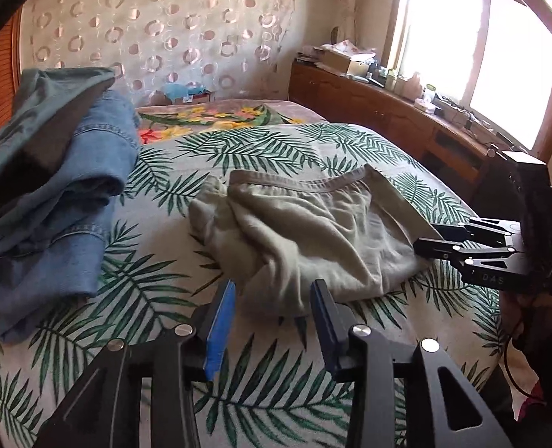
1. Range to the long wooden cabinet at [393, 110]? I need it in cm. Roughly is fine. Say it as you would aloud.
One hundred twenty centimetres.
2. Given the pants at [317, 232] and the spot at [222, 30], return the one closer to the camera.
The pants at [317, 232].
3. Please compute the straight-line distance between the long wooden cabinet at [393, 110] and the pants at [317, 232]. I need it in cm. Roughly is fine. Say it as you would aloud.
One hundred forty-three centimetres.
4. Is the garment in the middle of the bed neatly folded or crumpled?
Crumpled
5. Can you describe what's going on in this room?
A gripper with blue-tipped fingers is reaching over a bed, where a crumpled grayish garment lies in the middle and a pile of clothes including denim sits to the left. Another dark gripper comes in from the right and touches the edge of the garment. Behind the bed are a patterned curtain, a wooden cabinet with assorted items on top, and a bright window.
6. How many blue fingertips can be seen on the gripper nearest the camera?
Two
